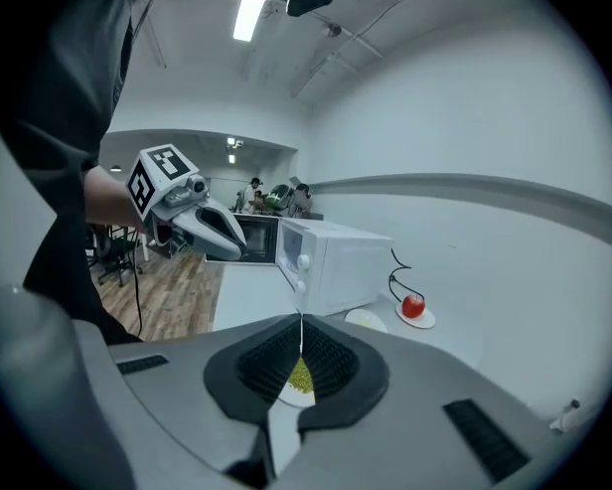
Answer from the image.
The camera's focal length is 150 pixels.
Operator: For this image, determine the depth of pixel (316, 283). Answer in inches.
Robot: 14.7 in.
Operator: How big is the depth gap between pixel (329, 259) and pixel (228, 224) (inches)?
Robot: 6.0 in.
Operator: Quick one: depth of pixel (419, 286) (inches)?
Robot: 42.7 in.
